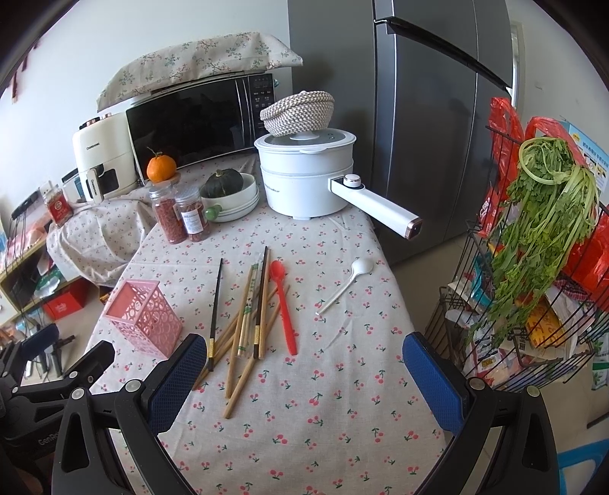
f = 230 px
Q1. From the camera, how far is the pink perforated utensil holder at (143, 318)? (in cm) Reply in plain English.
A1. Roughly 24 centimeters from the viewpoint.

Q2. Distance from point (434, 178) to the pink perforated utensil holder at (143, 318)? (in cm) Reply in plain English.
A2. Just about 79 centimeters.

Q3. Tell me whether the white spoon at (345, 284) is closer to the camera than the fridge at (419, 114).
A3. yes

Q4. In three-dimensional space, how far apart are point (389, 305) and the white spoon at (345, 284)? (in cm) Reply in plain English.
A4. 8 centimeters or so.

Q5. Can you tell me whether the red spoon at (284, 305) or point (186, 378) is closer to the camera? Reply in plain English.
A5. Closer: point (186, 378)

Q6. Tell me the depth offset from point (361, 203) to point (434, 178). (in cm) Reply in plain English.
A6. Around 21 centimeters deeper.

